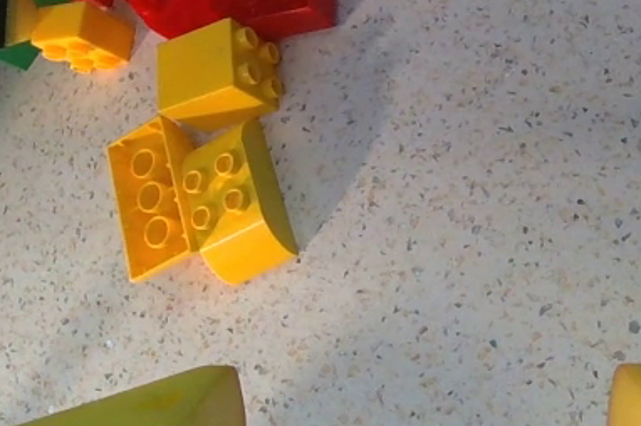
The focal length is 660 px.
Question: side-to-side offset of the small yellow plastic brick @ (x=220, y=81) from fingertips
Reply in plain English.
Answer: 79 millimeters left.

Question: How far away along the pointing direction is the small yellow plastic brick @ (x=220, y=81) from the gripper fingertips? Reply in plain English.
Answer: Still 176 millimeters.

